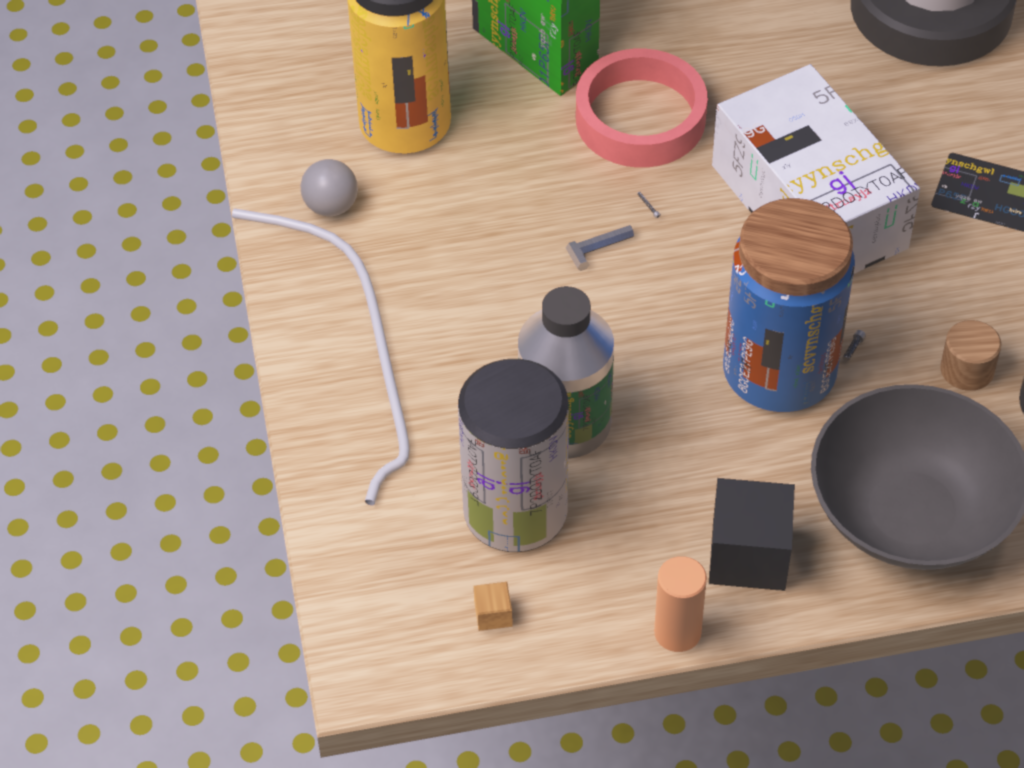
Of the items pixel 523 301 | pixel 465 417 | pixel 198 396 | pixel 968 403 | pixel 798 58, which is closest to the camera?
pixel 465 417

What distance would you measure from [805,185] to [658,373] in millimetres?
160

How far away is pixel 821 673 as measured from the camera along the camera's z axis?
2.140 meters

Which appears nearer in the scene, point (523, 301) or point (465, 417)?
point (465, 417)

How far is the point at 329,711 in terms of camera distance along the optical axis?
4.701 feet

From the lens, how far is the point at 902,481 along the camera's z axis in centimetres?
152.1

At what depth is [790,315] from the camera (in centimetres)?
147.0

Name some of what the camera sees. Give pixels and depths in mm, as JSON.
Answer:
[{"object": "cube", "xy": [492, 606], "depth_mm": 1450}, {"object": "jar", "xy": [788, 304], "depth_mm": 1463}]

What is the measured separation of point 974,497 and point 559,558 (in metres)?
0.266

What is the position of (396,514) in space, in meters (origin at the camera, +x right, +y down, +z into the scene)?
(-0.073, 0.083, 1.516)

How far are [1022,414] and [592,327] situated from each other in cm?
30.0

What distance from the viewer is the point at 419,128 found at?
167.3 cm

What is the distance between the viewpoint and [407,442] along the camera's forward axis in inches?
60.71

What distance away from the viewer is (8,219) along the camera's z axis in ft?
8.099

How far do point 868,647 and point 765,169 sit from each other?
341mm

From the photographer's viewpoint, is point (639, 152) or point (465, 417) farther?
point (639, 152)

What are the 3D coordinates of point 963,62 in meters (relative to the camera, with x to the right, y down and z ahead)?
(0.328, -0.234, 1.737)

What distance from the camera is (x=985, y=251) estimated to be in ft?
5.374
